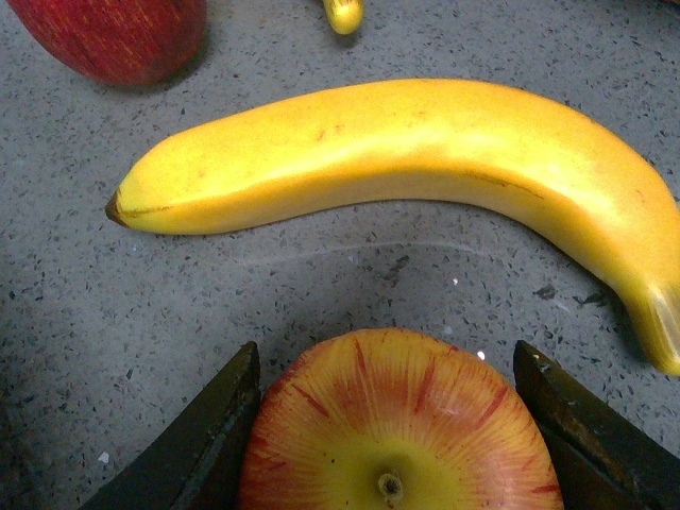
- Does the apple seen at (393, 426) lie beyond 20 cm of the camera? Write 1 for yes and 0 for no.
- 0
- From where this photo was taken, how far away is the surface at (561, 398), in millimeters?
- 76 mm
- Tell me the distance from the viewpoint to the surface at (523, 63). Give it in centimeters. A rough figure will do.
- 18 cm
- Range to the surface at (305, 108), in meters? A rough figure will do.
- 0.13 m
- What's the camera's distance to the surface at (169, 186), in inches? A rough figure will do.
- 5 in
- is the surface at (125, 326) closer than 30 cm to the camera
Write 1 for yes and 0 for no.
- 1
